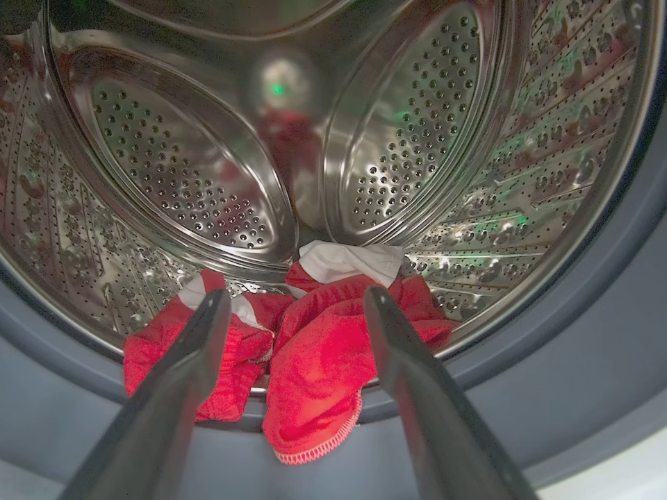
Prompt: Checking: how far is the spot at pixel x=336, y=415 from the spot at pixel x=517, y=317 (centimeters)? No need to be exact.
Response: 11 cm

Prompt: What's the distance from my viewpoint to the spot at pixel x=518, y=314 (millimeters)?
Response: 193 mm

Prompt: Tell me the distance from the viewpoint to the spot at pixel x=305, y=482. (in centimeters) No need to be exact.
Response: 18 cm

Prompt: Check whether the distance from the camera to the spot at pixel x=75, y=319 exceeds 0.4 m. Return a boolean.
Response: False

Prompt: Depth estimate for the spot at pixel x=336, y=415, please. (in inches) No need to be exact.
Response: 8 in

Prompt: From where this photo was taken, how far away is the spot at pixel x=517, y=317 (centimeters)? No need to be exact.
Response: 19 cm

